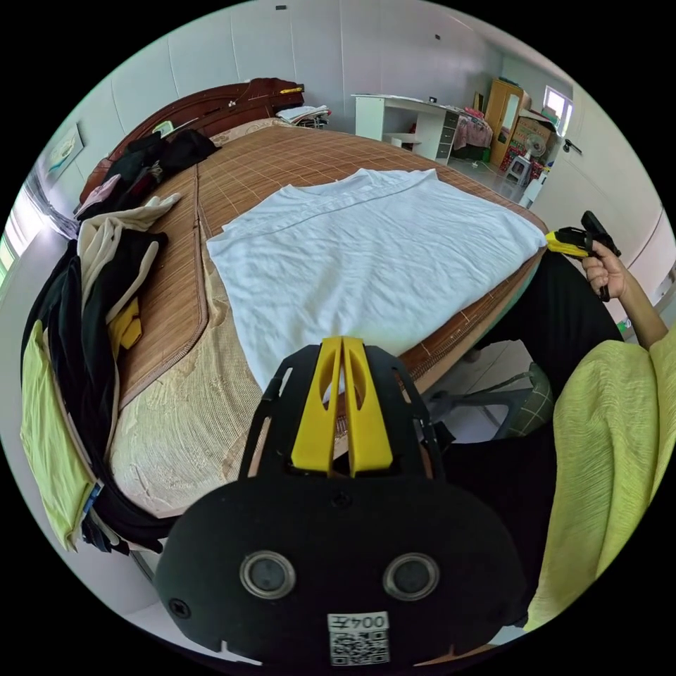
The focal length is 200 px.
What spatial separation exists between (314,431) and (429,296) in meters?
0.244

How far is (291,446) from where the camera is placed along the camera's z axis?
0.064 m

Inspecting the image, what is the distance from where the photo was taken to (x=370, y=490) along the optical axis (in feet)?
0.157

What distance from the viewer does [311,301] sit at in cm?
25.4

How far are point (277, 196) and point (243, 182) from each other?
0.296 meters

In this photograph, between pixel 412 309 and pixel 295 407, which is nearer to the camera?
pixel 295 407

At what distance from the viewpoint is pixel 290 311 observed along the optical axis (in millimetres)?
243

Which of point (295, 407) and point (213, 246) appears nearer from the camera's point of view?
point (295, 407)

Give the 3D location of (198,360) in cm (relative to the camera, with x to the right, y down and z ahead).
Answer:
(-20.1, 2.3, 23.9)

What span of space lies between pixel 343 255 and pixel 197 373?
0.288 metres

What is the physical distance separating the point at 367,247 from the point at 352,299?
5.35 inches

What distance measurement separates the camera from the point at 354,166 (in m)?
0.550

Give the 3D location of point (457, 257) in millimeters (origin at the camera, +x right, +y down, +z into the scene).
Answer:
(199, -148, 287)

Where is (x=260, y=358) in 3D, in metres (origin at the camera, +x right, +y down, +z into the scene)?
(-0.089, 0.016, 0.210)

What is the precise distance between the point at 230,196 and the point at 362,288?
2.052ft

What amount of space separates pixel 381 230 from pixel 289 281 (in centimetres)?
21.5

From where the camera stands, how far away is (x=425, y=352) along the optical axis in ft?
0.767

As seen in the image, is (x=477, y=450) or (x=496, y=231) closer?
(x=477, y=450)

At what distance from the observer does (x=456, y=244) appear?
11.98 inches

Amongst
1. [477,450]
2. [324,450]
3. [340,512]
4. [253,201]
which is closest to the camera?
[340,512]

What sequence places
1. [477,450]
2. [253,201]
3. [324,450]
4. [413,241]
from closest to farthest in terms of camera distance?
[324,450] → [477,450] → [413,241] → [253,201]

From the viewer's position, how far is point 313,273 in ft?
0.951

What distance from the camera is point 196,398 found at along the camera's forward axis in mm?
200
